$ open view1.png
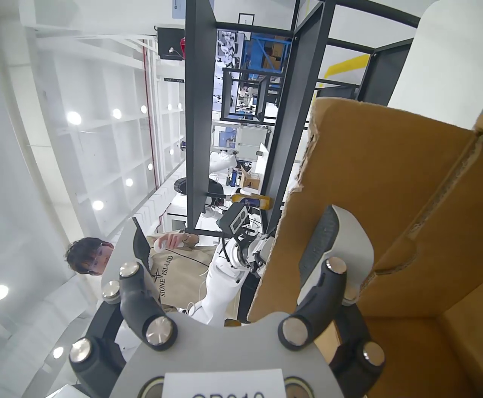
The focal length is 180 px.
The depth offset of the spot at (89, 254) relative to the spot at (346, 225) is 77.9 cm.
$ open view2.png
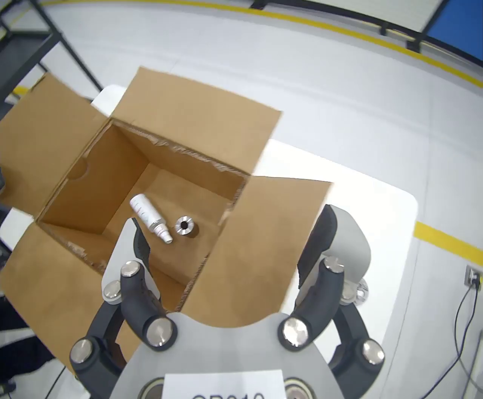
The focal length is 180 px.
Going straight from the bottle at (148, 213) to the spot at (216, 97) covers 27.4 cm.
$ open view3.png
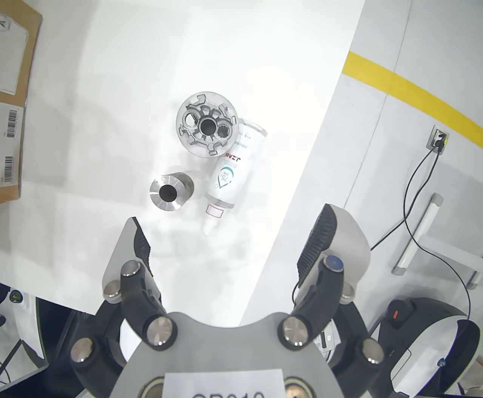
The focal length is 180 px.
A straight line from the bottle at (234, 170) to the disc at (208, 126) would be 5.5 cm long.
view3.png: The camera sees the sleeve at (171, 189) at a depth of 19.5 cm.
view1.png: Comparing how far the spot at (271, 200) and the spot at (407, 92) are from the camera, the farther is the spot at (271, 200).
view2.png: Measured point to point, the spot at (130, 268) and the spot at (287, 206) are 16.9 cm apart.
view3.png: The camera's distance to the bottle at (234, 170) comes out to 20.4 cm.
